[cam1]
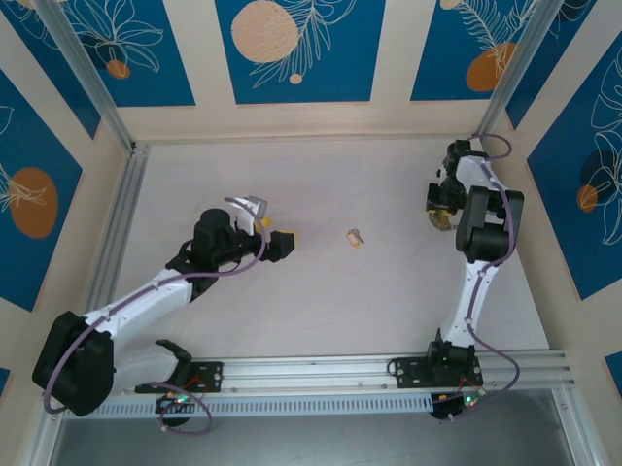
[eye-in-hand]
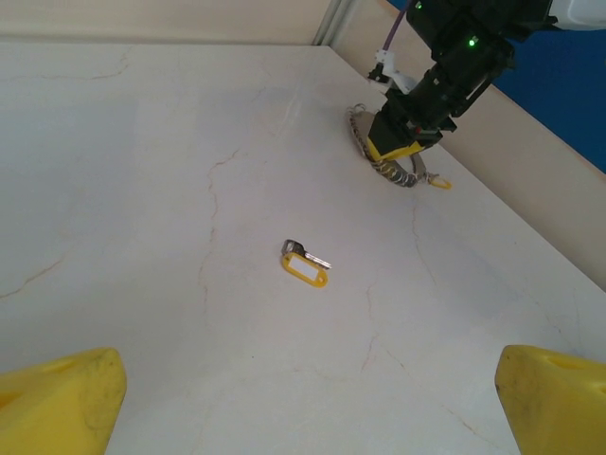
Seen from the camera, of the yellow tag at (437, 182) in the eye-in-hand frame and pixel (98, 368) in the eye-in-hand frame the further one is the yellow tag at (437, 182) in the eye-in-hand frame.
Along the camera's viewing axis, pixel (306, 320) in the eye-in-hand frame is 12.9 in out.
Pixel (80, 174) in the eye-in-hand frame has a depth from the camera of 12.8 in.
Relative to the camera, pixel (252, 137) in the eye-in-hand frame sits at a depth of 18.4 in.
